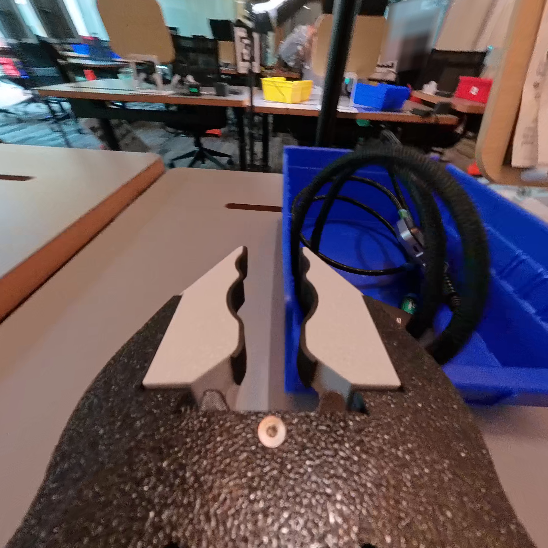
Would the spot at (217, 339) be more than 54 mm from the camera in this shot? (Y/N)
Y
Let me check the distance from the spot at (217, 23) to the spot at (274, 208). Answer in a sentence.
The actual distance between the spot at (217, 23) and the spot at (274, 208) is close to 3476 mm.
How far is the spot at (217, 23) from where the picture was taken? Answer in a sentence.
The spot at (217, 23) appears at a camera distance of 2549 mm.
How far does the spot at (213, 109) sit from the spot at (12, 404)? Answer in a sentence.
The distance separating the spot at (12, 404) and the spot at (213, 109) is roughly 1656 mm.
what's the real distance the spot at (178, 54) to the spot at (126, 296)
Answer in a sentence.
The real-world distance between the spot at (178, 54) and the spot at (126, 296) is approximately 3018 mm.
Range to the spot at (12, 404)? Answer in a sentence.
The spot at (12, 404) lies at roughly 165 mm from the camera.
